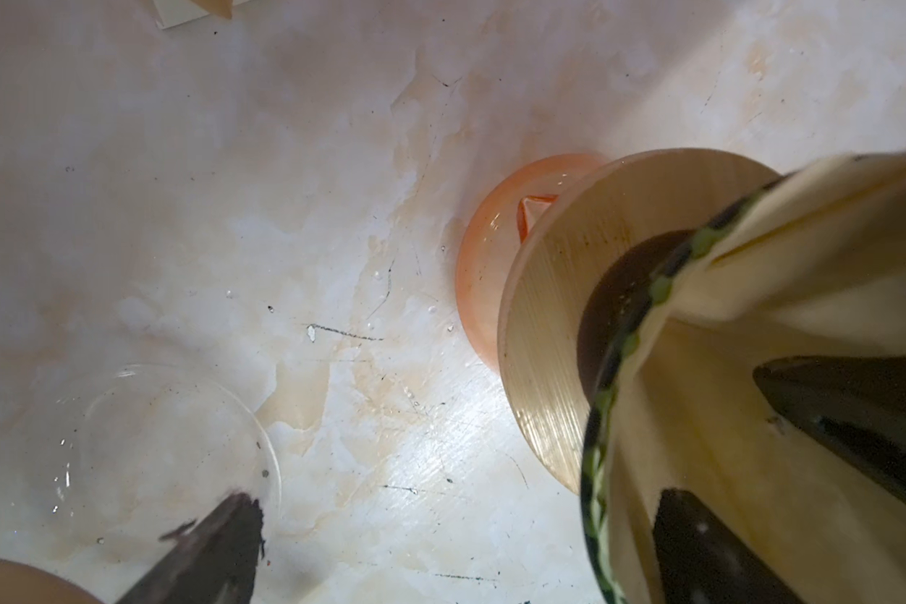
Relative to where the gripper currently aims, the dripper located at (547, 318) lies 3 cm right and 1 cm up.
Along the gripper's pointing direction, the dripper located at (547, 318) lies ahead of the fingertips by 5 cm.
